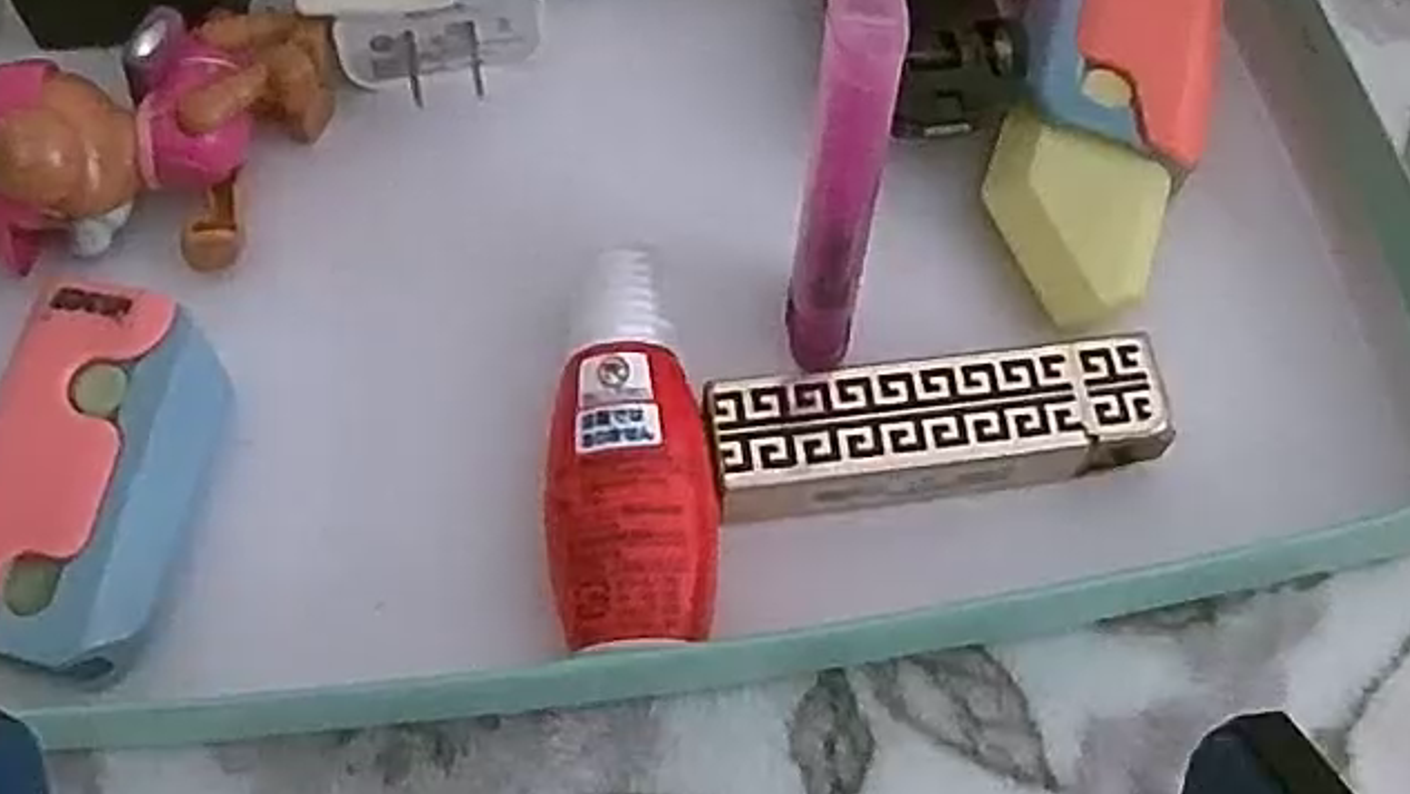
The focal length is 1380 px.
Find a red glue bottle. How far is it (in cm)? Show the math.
Location: (628, 507)
Edges: (545, 450), (710, 450)
Size in the image = 710 - 545 = 165 px
True size ≈ 2.7 cm
Distance = focal length * true size / size in the image = 1380 * 2.7 / 165 = 22.6 cm
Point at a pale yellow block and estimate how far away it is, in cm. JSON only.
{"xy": [1069, 206], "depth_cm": 24.5}
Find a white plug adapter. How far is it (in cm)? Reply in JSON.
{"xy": [442, 41], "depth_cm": 27.3}
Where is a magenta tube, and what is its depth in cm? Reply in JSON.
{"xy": [844, 159], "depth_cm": 19.8}
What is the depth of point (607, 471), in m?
0.218
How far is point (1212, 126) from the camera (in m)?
0.270
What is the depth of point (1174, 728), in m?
0.213
